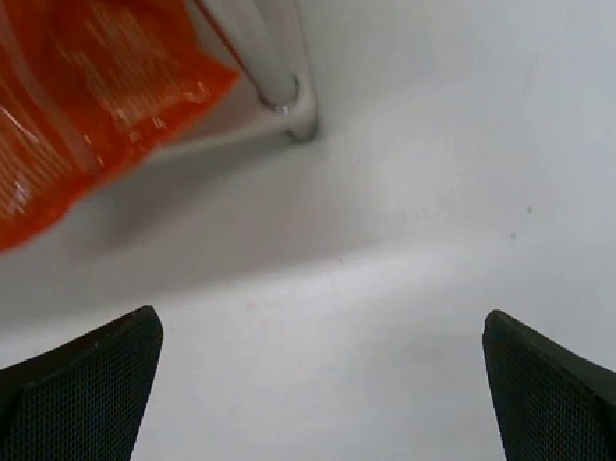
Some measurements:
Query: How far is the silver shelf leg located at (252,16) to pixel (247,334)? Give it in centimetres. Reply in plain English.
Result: The direct distance between the silver shelf leg located at (252,16) and pixel (247,334) works out to 23.3 cm.
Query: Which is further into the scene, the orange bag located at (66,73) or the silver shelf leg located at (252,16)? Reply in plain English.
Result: Of the orange bag located at (66,73) and the silver shelf leg located at (252,16), the camera is farther from the orange bag.
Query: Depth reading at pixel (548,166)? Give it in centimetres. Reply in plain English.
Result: In camera coordinates, pixel (548,166) has a depth of 39.6 cm.
